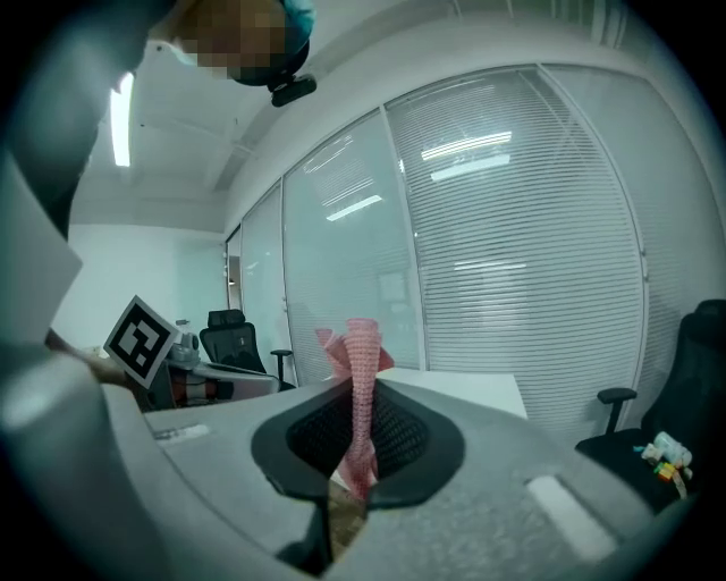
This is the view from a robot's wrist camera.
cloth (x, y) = (x=359, y=390)
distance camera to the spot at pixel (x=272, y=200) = 1.544 m
